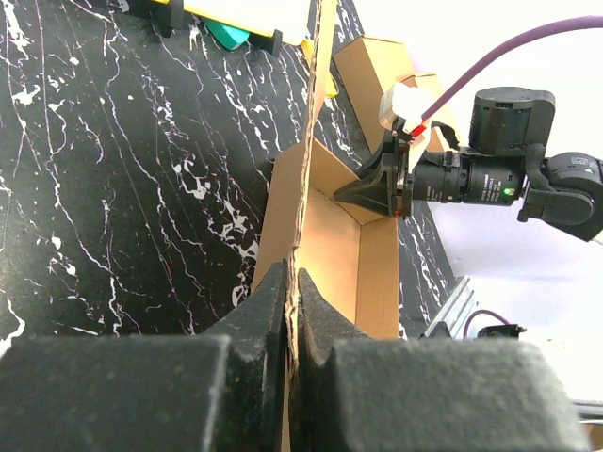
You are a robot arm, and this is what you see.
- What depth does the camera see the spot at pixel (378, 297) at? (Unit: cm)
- I'd estimate 46.8 centimetres.
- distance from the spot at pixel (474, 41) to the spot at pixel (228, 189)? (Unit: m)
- About 0.585 metres, straight-line.
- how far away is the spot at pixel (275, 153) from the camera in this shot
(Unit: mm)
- Looks like 454 millimetres.
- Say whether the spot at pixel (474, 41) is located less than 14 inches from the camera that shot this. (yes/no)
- no
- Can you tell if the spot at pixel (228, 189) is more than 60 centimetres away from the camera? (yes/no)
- no
